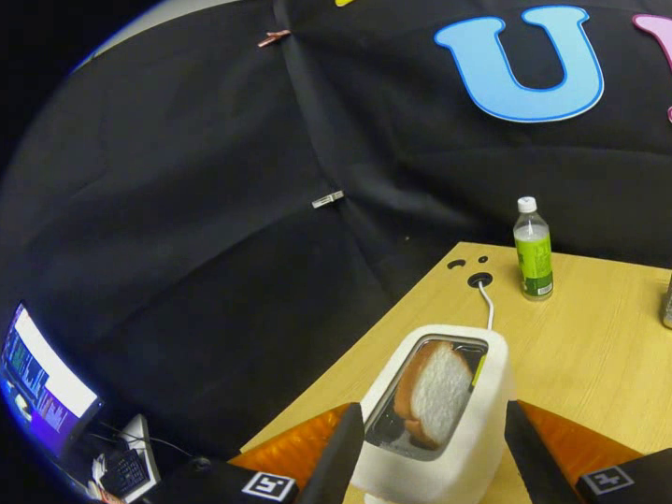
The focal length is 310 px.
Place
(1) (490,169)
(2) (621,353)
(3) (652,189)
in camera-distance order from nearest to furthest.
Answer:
(2) (621,353) < (3) (652,189) < (1) (490,169)

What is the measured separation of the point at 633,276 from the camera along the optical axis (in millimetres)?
382

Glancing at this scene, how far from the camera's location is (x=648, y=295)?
32.5 cm

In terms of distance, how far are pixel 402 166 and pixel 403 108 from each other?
19.8 cm

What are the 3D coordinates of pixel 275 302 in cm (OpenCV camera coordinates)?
(-18.7, 16.3, 89.7)

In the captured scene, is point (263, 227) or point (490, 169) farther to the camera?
point (263, 227)

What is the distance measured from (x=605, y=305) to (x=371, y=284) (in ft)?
2.510

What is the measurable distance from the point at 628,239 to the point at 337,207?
0.829m

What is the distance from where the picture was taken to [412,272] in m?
1.040

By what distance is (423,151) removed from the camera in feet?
2.425

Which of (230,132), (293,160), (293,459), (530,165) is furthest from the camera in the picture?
(293,160)

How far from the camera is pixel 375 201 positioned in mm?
939

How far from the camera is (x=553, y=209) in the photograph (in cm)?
54.6

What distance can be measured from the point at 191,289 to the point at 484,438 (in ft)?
2.589

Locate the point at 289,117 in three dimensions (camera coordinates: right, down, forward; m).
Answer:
(-0.181, -0.483, 0.887)

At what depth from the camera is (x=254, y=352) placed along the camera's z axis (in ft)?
2.812

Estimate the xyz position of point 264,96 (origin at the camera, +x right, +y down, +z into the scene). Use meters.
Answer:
(-0.268, -0.552, 0.837)

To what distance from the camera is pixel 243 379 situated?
0.833m

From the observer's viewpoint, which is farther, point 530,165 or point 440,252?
point 440,252

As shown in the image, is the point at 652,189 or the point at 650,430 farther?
the point at 652,189

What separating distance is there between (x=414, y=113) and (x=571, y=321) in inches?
25.55

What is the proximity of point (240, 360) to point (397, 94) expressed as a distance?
36.47 inches

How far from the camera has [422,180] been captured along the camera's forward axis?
0.801 m
